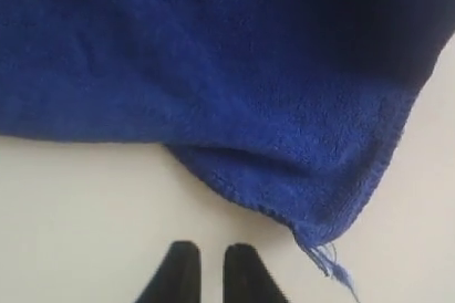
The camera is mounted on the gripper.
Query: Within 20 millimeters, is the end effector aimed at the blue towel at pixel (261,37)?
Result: no
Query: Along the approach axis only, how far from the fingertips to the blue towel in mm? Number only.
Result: 142
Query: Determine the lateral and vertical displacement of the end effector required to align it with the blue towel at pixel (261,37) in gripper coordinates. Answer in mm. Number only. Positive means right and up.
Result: 24, 30
